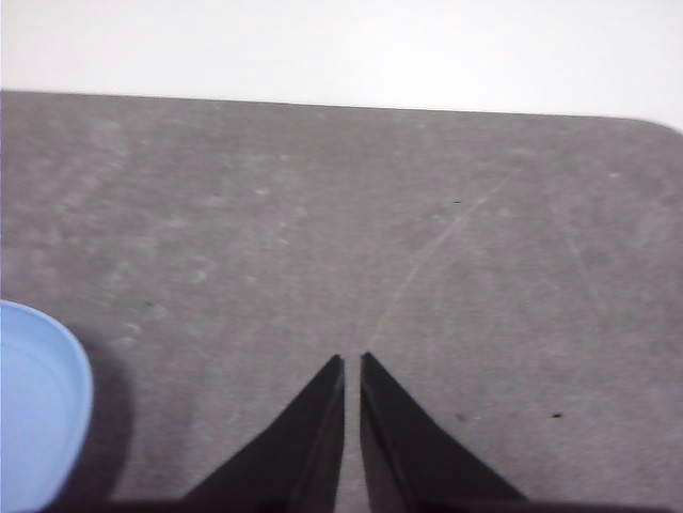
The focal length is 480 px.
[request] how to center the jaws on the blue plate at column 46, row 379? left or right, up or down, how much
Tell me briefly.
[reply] Roughly 16.0 cm left and 8.1 cm down.
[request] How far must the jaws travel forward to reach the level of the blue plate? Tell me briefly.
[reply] 10.9 cm forward.
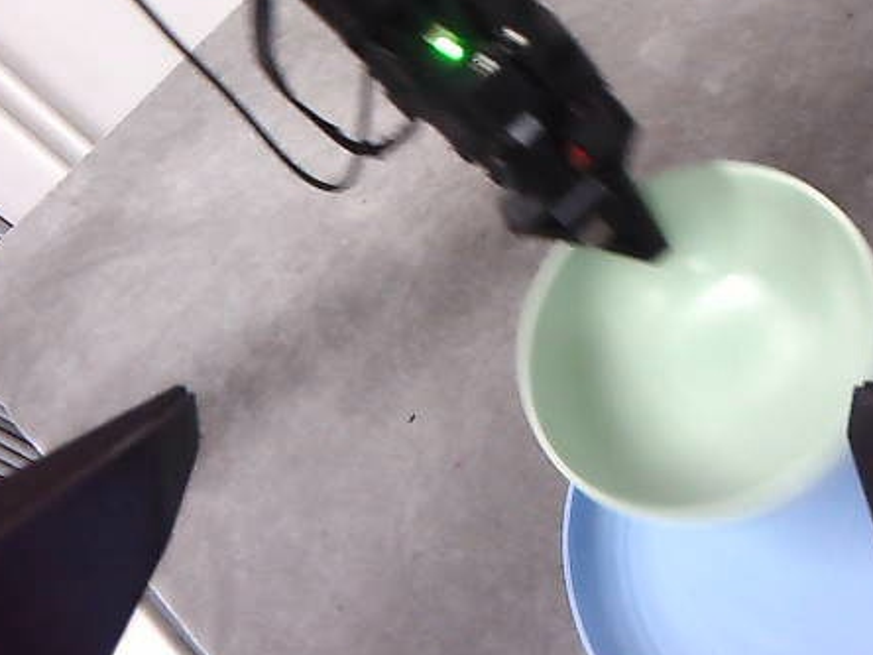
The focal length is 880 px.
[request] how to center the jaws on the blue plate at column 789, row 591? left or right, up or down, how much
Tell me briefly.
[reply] Roughly 10.7 cm right and 20.6 cm down.
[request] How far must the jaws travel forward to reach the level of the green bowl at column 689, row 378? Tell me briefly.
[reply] 19.0 cm forward.
